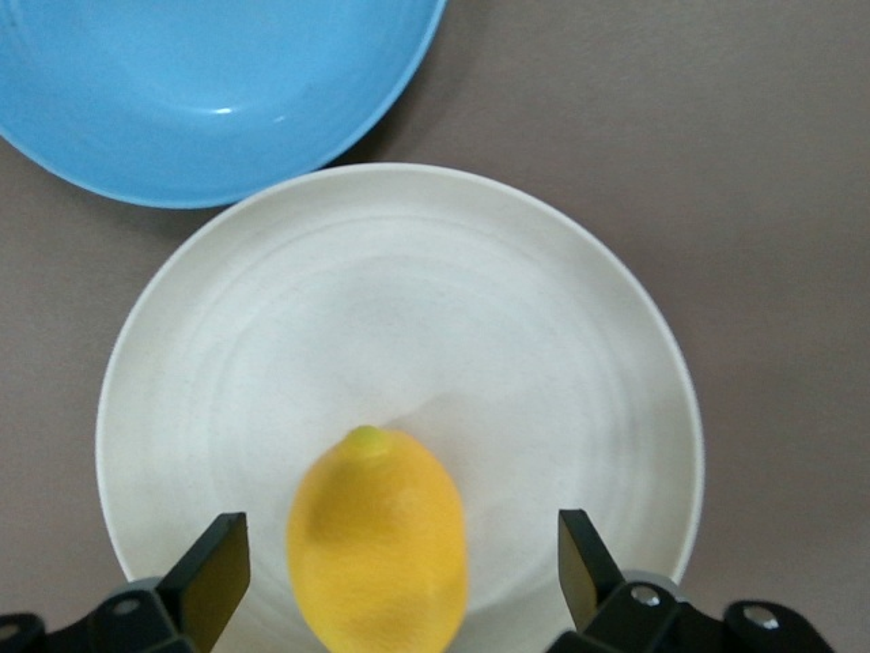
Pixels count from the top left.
[request] Right or left — which way should the gripper go to line up with the empty blue plate located at (204, 82)?
[reply] left
[request] Taking the yellow-orange lemon located at (378, 538) as the starting point, is the beige-pink plate located at (544, 340) up or down in the frame?
[reply] up
[request] Please state how far the yellow-orange lemon located at (378, 538) has to travel left/right, up/down and forward/back, in directions relative to the camera, to get to the empty blue plate located at (204, 82).
[reply] left by 7.6 cm / up by 16.9 cm / forward by 4.1 cm
[request] In the frame, is the empty blue plate located at (204, 82) to the right or to the left of the beige-pink plate located at (544, 340)?
[reply] left
[request] In the direction the gripper is pointing, would moving 9 cm leave the fingertips short of the beige-pink plate located at (544, 340)? (yes/no)
[reply] no
